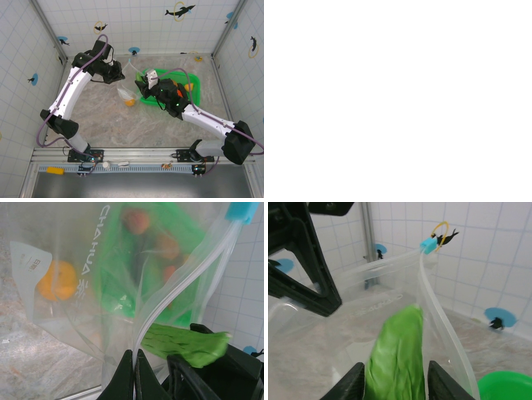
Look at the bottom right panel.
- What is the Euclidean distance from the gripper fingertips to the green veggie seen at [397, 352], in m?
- Approximately 0.015 metres.
